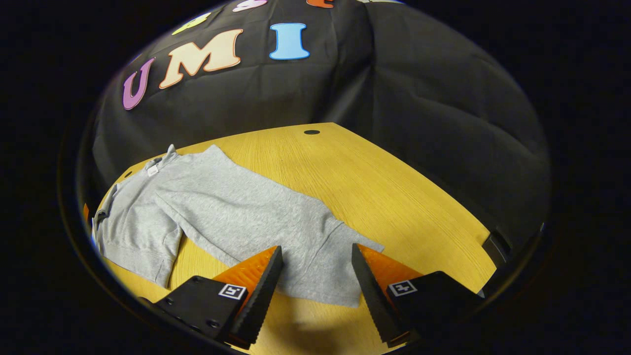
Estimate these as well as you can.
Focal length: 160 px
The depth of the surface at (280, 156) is 36.9 centimeters.
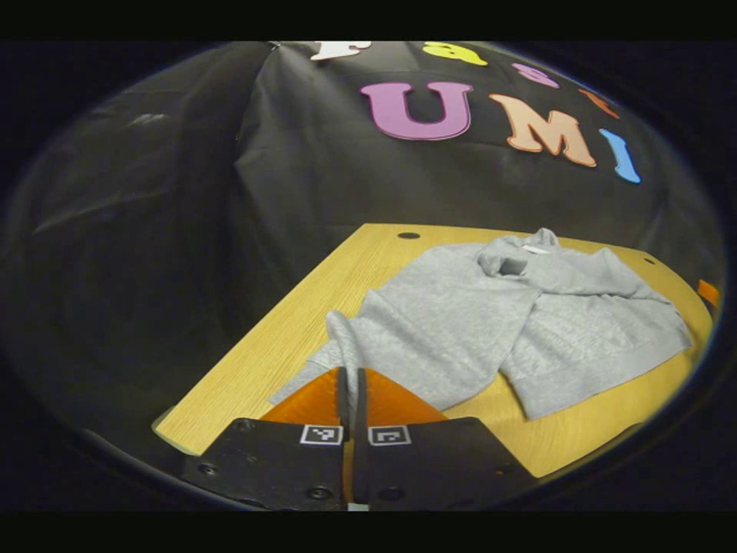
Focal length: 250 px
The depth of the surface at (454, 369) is 18.8 centimeters.
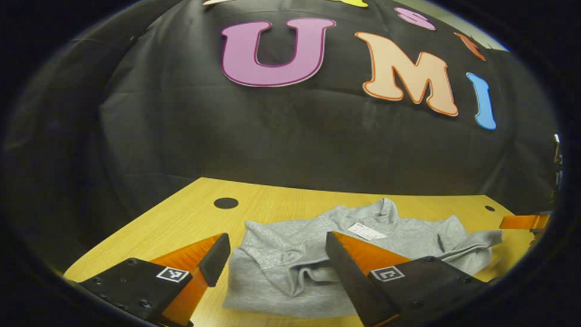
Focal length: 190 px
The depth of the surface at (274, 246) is 25.8 centimeters.
